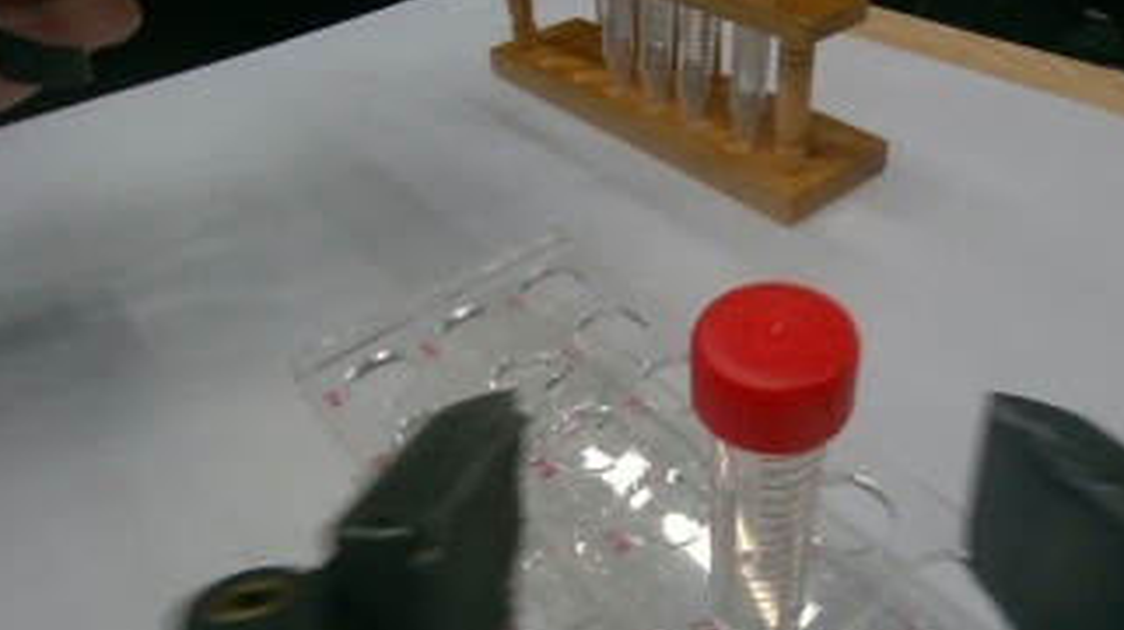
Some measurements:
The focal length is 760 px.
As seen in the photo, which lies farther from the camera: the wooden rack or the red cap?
The wooden rack.
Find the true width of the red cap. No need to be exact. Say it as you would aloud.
Nineteen millimetres.
